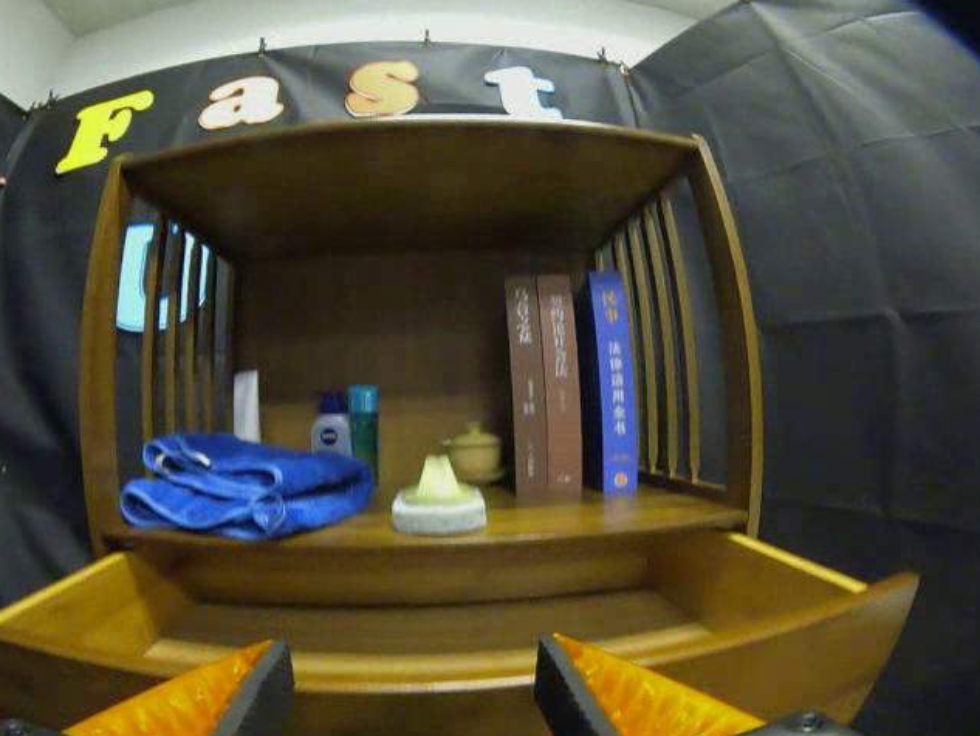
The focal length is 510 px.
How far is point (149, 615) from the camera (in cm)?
36.4
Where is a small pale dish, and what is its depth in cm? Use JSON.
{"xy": [437, 502], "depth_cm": 38.1}
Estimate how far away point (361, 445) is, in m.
0.626
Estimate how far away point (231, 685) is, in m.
0.110
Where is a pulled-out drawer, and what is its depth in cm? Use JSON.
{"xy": [429, 646], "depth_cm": 37.6}
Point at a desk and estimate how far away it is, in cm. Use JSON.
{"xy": [562, 521], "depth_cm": 39.2}
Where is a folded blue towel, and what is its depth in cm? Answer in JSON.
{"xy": [243, 485], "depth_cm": 38.7}
